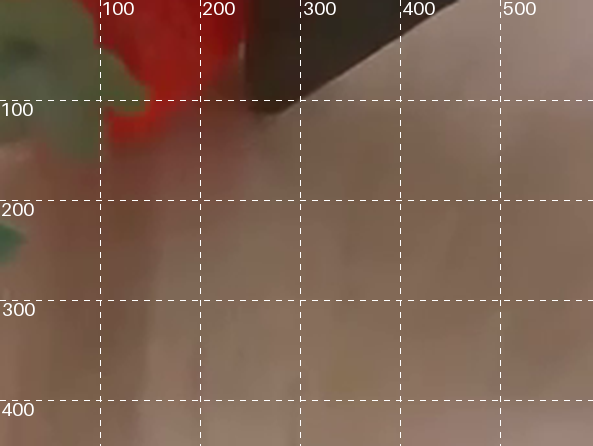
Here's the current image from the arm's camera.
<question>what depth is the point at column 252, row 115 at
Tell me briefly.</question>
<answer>The depth is 11.0 centimeters.</answer>
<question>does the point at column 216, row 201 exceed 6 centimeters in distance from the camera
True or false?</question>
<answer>True.</answer>
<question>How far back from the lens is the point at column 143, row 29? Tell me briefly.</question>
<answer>9.1 centimeters or so.</answer>
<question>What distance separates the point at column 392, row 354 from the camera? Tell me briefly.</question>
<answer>9.8 centimeters.</answer>
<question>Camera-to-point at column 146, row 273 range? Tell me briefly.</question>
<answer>It's about 10.2 centimeters away.</answer>
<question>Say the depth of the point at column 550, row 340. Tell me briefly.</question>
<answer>I'd estimate 9.8 centimeters.</answer>
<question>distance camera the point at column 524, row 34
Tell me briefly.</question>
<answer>11.3 centimeters from the camera.</answer>
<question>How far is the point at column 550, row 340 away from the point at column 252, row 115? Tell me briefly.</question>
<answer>I'd say 4.4 centimeters.</answer>
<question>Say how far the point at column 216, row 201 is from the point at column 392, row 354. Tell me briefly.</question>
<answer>roughly 2.8 centimeters</answer>
